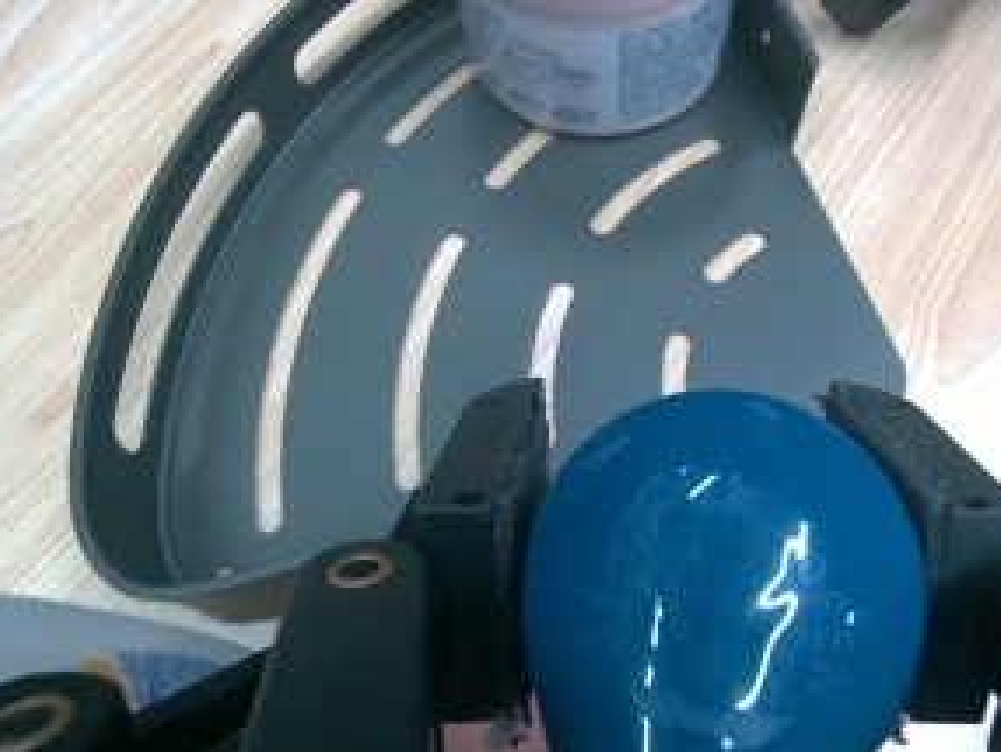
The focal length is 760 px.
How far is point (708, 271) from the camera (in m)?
0.25
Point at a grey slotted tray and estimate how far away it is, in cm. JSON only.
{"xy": [309, 351], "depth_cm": 23.5}
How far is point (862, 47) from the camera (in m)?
0.28
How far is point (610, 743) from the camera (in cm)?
6.9
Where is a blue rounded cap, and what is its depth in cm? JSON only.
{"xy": [726, 613], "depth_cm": 7.1}
